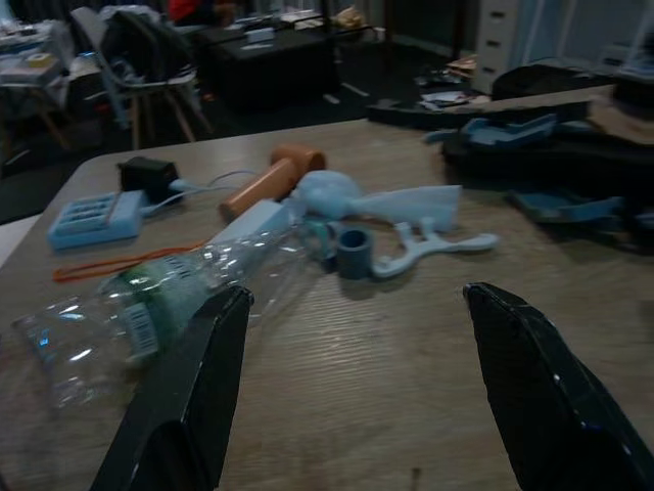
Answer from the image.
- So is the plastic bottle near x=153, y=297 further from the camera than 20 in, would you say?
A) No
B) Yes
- A
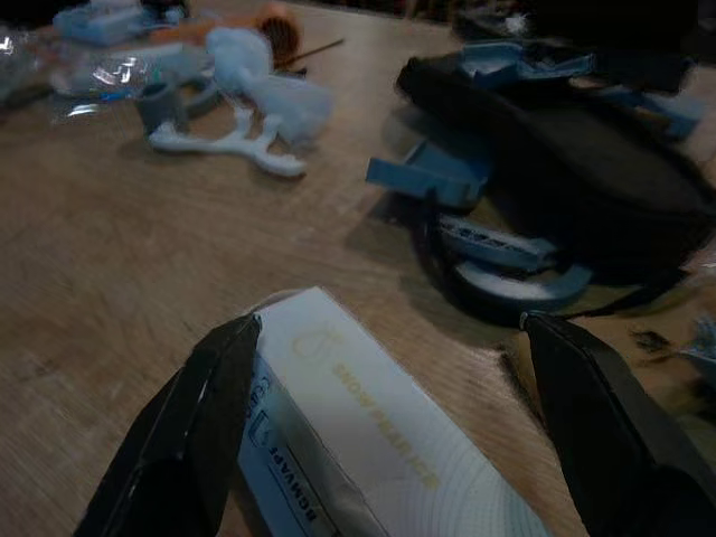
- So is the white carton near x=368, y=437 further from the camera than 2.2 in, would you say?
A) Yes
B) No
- A
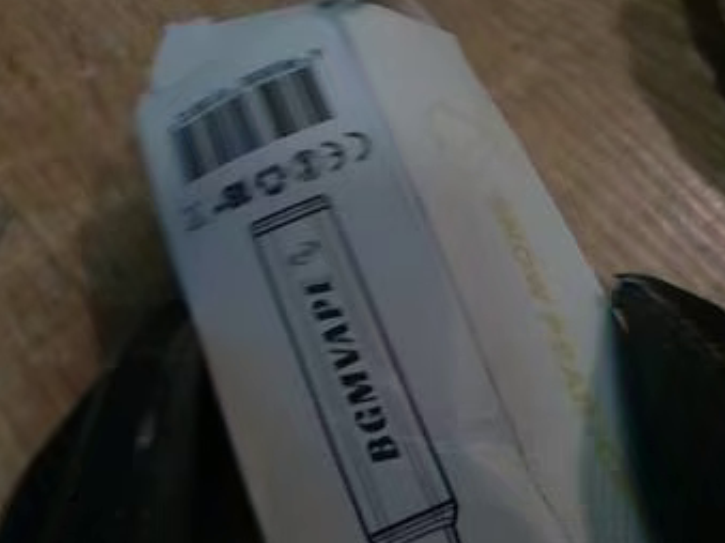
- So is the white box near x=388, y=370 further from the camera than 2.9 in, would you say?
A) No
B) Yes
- B
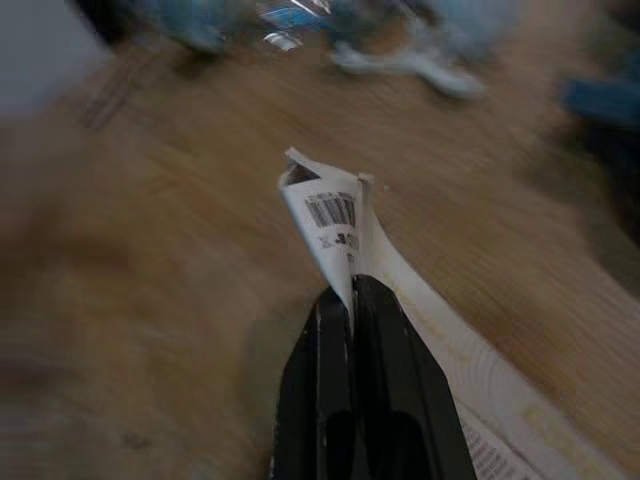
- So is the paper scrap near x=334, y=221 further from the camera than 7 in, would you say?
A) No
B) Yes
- A
